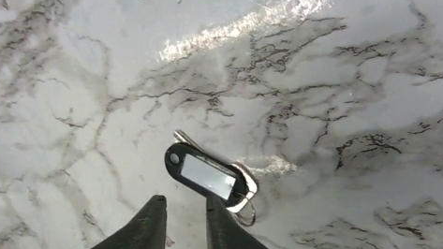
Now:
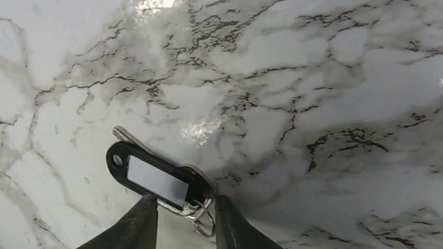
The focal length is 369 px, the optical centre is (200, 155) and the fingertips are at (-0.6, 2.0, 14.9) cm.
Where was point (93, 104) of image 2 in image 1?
[159, 111]
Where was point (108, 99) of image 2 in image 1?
[173, 107]
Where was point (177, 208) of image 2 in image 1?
[222, 200]
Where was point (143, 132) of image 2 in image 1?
[200, 135]
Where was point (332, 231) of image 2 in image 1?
[354, 222]
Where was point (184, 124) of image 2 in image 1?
[236, 129]
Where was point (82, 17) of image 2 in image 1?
[162, 41]
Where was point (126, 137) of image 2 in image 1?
[185, 138]
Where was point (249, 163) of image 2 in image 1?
[287, 162]
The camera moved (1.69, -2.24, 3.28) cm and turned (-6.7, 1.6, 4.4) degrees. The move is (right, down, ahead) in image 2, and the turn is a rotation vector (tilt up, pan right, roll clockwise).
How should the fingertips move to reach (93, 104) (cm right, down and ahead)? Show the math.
Same point in image 1: (159, 111)
Lens distortion: small
With the camera's turn undone = (159, 111) rotated by (6.7, -1.6, -4.4) degrees = (143, 70)
Shift in x = 143 − 93 = 50 px
Pixels from centre = 143 − 200 = -57 px
Depth = (focal length × move right − pixels from centre × move ahead) / shift = (369 × 1.69 − (-57) × 3.28) / 50 = (623.61 − (-186.96)) / 50 = 810.57 / 50 = 16.2 cm
Right of the camera = (x − centre x) × depth / focal length = (93 − 200) × 16.2 / 369 = -4.7 cm
Down from the camera = (y − centre y) × depth / focal length = (104 − 155) × 16.2 / 369 = -2.2 cm
Offset = (right, down, depth) − fingertips = (-4.7, -2.2, 16.2) − (-0.6, 2.0, 14.9) = (-4.1, -4.2, 1.3) cm
Would closing now pinch that exact spot? no
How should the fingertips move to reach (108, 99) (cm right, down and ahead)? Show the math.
Same point in image 1: (173, 107)
Lens distortion: small
With the camera's turn undone = (173, 107) rotated by (6.7, -1.6, -4.4) degrees = (157, 65)
Shift in x = 157 − 108 = 49 px
Pixels from centre = 157 − 200 = -43 px
Depth = (focal length × move right − pixels from centre × move ahead) / shift = (369 × 1.69 − (-43) × 3.28) / 49 = (623.61 − (-141.04)) / 49 = 764.65 / 49 = 15.6 cm
Right of the camera = (x − centre x) × depth / focal length = (108 − 200) × 15.6 / 369 = -3.9 cm
Down from the camera = (y − centre y) × depth / focal length = (99 − 155) × 15.6 / 369 = -2.4 cm
Offset = (right, down, depth) − fingertips = (-3.9, -2.4, 15.6) − (-0.6, 2.0, 14.9) = (-3.3, -4.4, 0.7) cm
Would closing now pinch that exact spot? no
